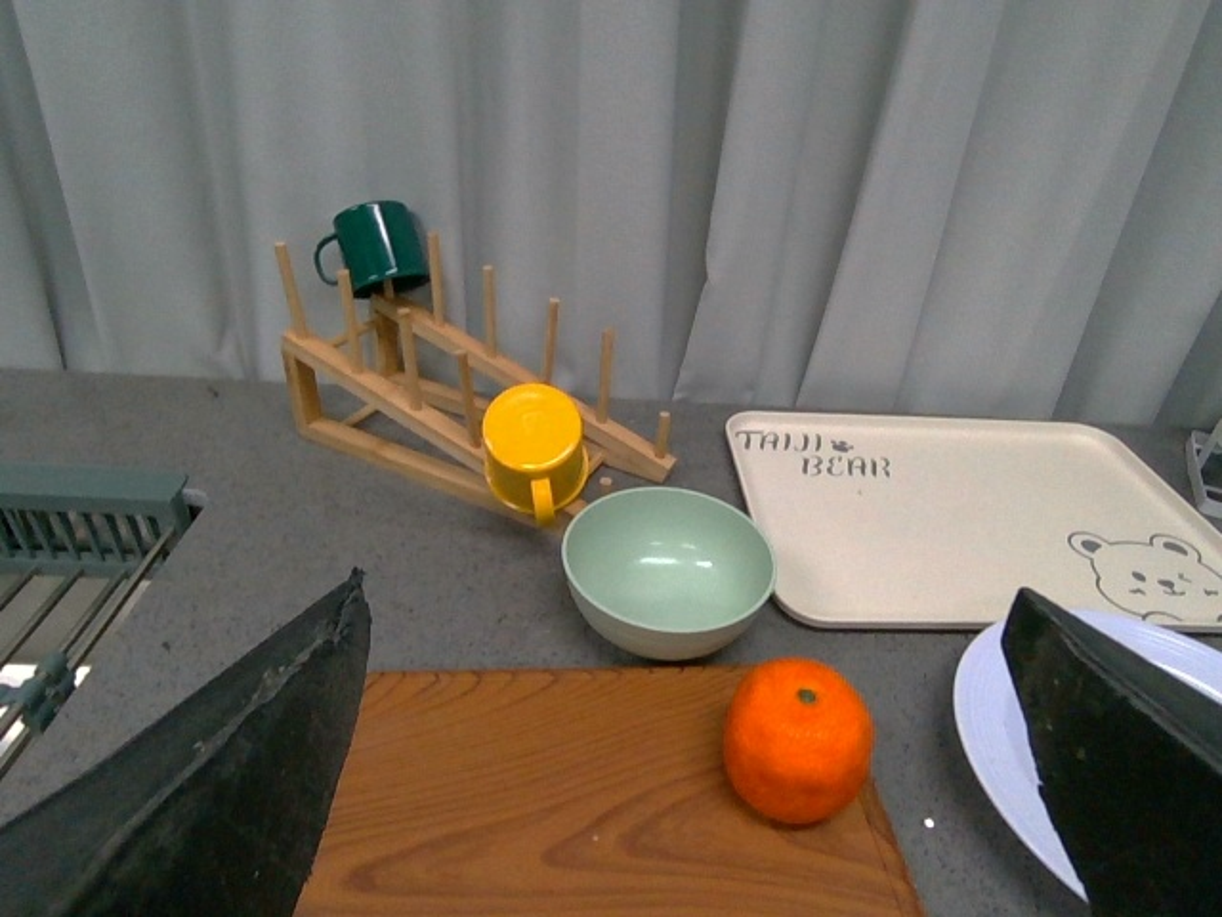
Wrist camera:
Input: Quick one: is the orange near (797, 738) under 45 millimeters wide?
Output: No.
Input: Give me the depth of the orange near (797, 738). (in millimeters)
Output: 352 millimeters.
